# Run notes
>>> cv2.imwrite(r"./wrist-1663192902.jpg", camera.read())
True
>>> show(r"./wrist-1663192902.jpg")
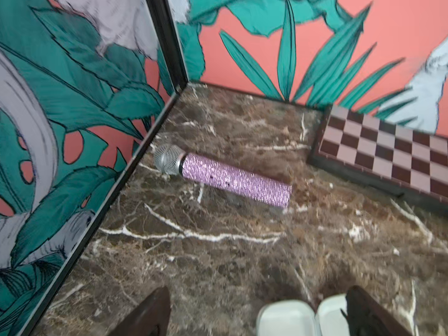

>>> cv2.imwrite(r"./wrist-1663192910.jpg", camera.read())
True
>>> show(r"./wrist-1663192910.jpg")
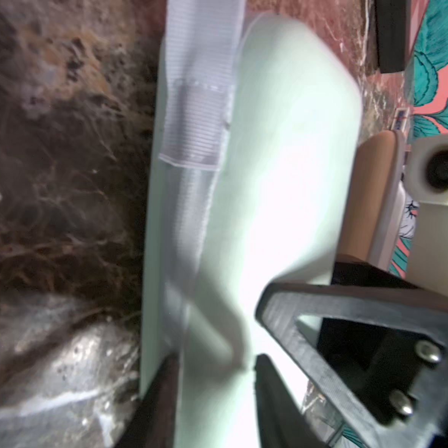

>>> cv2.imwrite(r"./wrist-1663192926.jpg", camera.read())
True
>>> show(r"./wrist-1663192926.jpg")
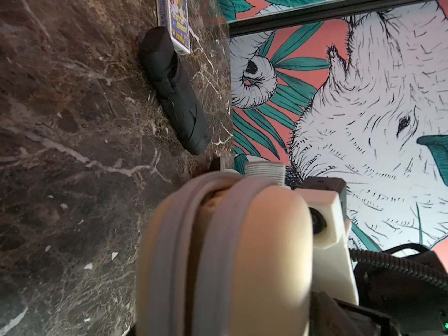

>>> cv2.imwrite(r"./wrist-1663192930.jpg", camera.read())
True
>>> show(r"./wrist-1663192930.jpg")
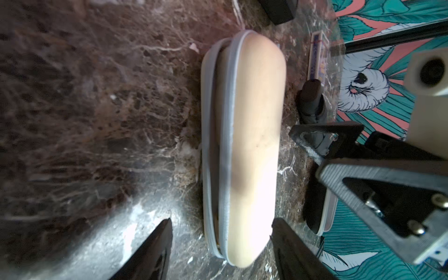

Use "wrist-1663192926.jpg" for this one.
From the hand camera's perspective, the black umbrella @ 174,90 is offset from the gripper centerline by 0.044 m up.
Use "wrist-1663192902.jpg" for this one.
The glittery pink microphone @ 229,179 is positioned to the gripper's left.
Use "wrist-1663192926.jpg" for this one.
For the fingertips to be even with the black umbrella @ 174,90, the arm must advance 0.230 m.
